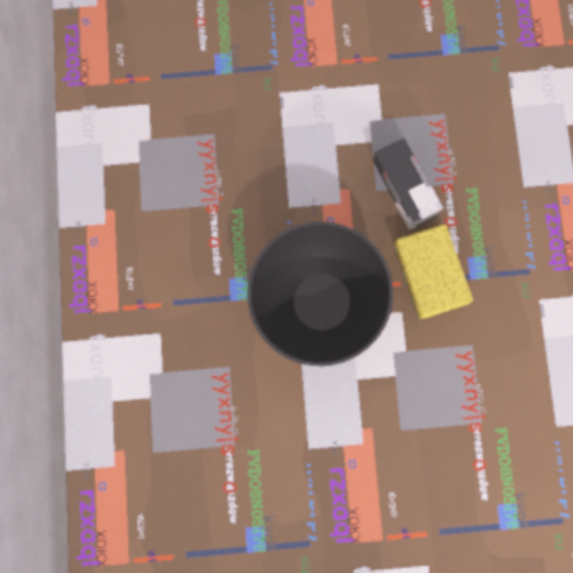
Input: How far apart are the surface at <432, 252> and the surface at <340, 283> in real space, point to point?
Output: About 10.4 cm.
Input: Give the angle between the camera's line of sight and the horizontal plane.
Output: About 81°.
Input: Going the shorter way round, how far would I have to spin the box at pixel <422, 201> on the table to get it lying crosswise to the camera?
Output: About 64°.
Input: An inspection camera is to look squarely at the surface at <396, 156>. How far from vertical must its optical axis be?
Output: About 0°.
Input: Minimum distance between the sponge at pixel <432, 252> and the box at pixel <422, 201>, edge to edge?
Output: About 1.0 cm.
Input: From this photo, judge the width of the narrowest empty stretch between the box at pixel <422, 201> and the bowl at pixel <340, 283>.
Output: About 5.9 cm.
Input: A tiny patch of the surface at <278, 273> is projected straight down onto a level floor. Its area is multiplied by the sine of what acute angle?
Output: About 33°.
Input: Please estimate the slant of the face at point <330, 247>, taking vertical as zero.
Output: About 30°.
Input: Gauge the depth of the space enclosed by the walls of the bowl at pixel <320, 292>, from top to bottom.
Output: About 7.3 cm.
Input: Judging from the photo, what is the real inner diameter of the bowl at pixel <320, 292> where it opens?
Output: About 13.5 cm.
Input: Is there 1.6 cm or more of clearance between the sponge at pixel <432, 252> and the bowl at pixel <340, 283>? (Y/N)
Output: Y.
